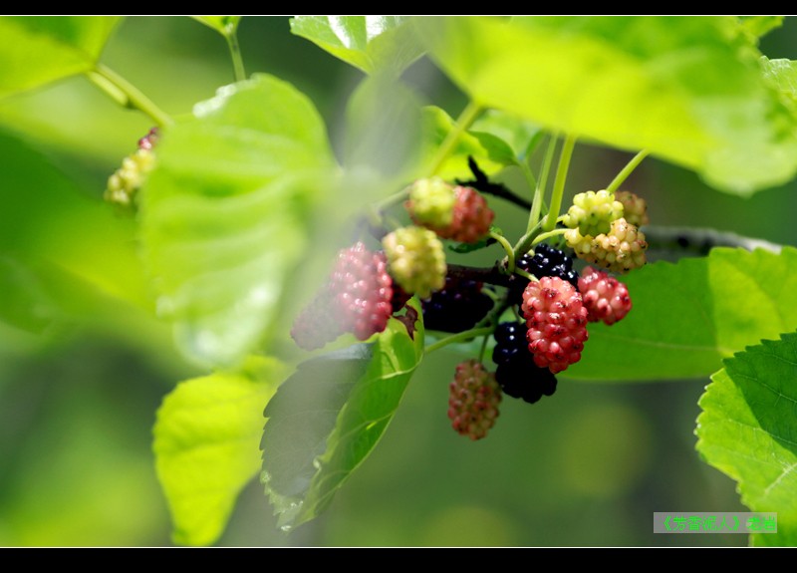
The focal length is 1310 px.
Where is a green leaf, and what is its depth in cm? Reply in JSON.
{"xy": [233, 213], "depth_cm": 23.5}
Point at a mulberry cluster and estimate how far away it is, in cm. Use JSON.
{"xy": [348, 300], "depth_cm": 26.6}
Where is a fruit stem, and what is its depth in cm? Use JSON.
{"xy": [559, 182], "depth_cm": 28.4}
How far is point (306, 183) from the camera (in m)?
0.240
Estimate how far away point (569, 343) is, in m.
0.289
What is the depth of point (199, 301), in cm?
22.7
